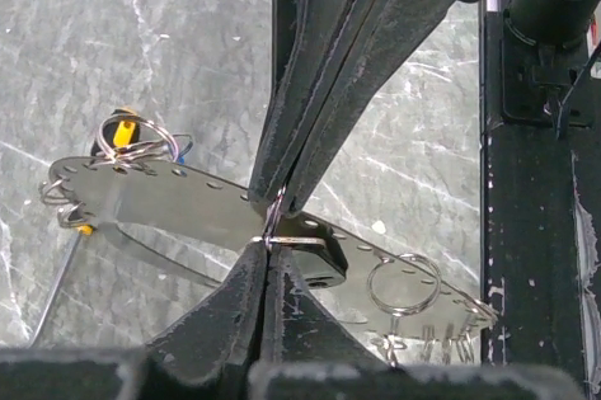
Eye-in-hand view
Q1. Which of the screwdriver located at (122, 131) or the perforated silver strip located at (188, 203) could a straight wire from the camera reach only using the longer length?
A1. The screwdriver

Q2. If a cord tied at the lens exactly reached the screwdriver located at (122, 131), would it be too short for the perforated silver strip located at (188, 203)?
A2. No

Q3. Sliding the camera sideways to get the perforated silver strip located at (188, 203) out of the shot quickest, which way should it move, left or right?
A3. Right

